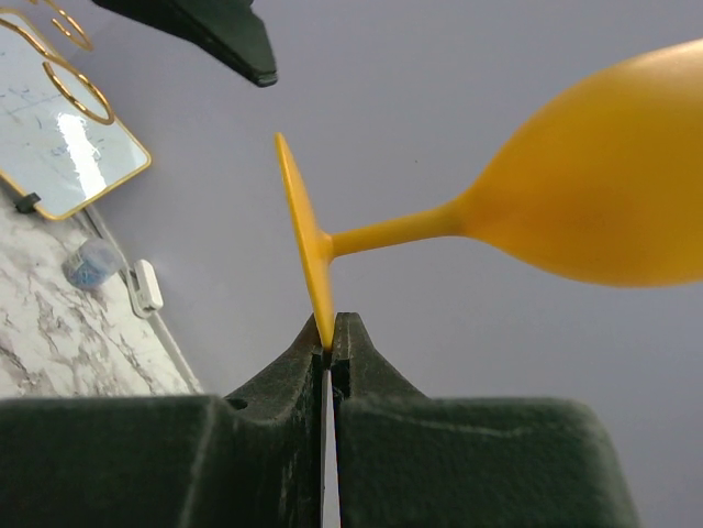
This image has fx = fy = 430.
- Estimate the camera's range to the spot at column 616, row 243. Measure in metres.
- 0.125 m.
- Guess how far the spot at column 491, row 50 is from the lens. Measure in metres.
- 0.631 m.
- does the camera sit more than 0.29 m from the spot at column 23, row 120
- Yes.
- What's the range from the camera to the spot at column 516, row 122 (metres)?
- 0.623 m.
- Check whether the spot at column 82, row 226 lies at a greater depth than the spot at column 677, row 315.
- Yes.
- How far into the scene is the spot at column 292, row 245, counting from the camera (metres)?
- 0.695 m.
